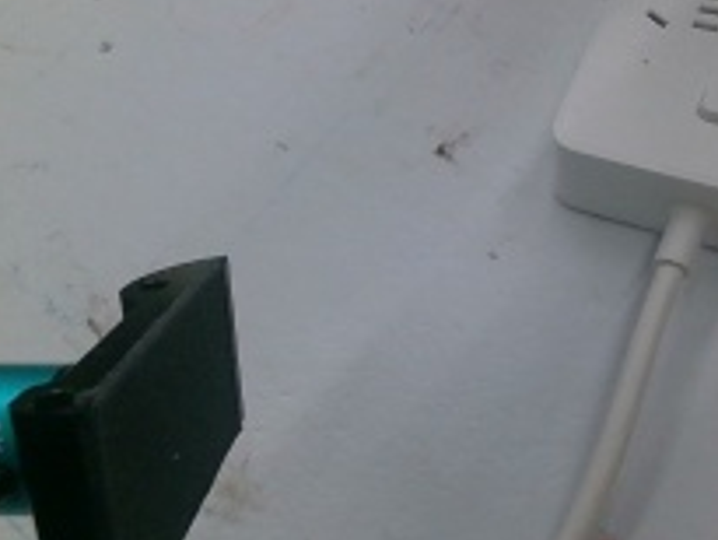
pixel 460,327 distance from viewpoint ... 22.1 centimeters
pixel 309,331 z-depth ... 23.4 centimeters
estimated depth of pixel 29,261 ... 27.7 centimeters
